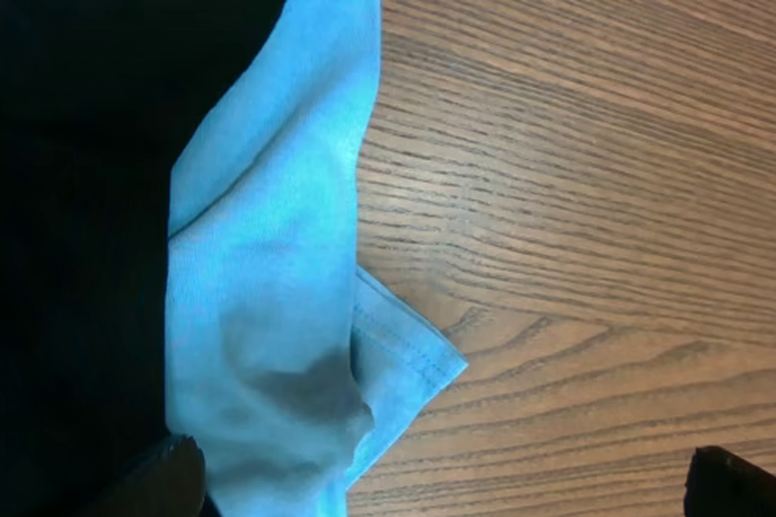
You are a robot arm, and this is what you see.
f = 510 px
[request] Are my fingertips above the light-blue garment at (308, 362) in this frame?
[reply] no
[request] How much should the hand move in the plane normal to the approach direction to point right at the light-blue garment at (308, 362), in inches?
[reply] 1.8 inches to the left, 1.0 inches down
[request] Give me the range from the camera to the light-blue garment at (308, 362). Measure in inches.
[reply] 6.7 inches
